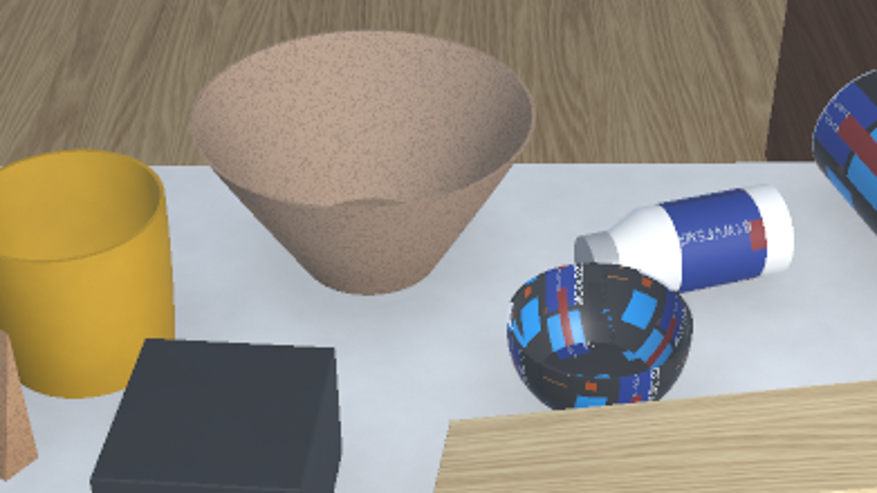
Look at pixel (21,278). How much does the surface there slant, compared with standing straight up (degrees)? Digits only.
1
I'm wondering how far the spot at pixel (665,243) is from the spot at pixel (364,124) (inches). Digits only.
7.2
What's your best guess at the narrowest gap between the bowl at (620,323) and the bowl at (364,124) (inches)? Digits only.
1.8
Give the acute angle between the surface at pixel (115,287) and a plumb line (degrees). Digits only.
2
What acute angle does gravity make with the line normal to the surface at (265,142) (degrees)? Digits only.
60
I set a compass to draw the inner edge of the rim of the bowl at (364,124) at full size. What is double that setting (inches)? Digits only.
6.4
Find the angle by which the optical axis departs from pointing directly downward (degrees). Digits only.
54
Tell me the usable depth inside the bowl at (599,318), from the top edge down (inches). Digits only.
1.4
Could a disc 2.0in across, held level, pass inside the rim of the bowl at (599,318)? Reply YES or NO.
YES
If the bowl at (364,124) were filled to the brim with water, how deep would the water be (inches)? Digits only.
3.0
